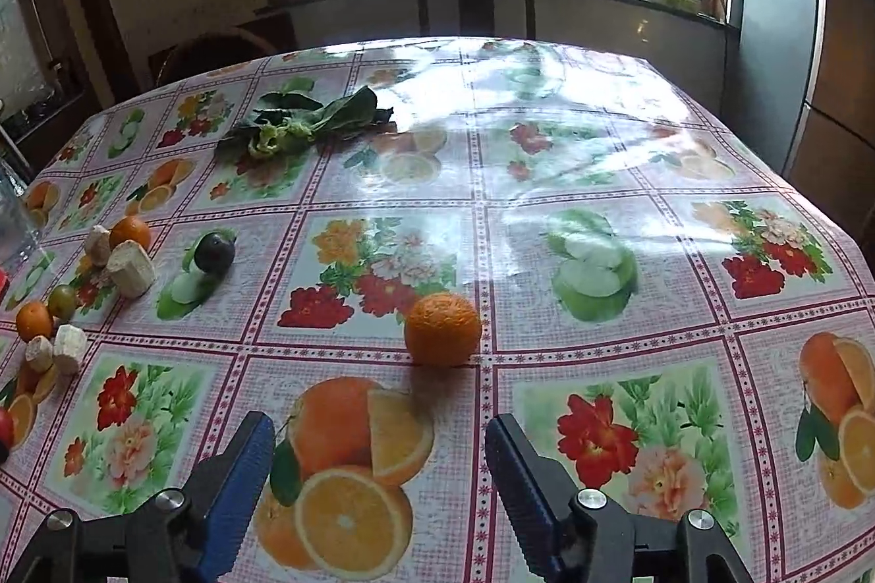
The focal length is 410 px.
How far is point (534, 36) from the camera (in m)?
1.04
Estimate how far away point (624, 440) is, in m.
0.14
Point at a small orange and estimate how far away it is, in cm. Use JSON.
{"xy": [442, 329], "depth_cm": 16.9}
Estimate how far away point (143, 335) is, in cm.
23.1
